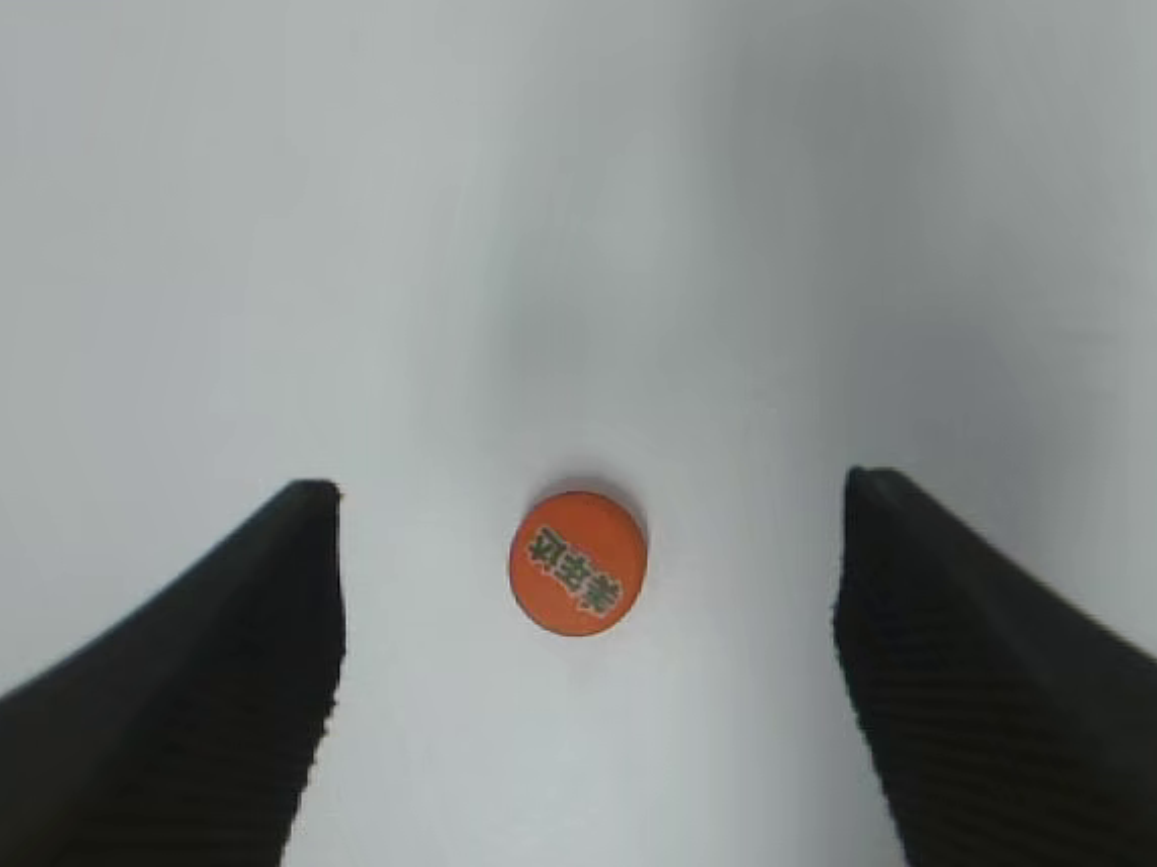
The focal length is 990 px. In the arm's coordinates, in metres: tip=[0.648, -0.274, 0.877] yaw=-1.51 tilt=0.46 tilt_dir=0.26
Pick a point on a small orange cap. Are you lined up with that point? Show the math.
Small orange cap: at (579, 558)
Spot straight below the gripper: (627, 473)
Gap right in the image ≈ -0.010 m
Gap up in the image ≈ -0.015 m
Image right, in the arm's axes = (cos(yaw), sin(yaw)) = (cos(-1.51), sin(-1.51)) = (0.061, -0.998)
Image up, in the arm's axes = (-sin(yaw), cos(yaw)) = (0.998, 0.061)
Move = gap right × image right + gap up × image up = -0.010 × (0.061, -0.998) + (-0.015) × (0.998, 0.061) = (-0.016, 0.009) m
Goal = tip + move = (0.648, -0.274) + (-0.016, 0.009) = (0.632, -0.265) m
Distance to move = √((-0.016)² + 0.009²) = 0.018 m
Lined up (within 0.02 m)? 0.018 < 0.02, so yes
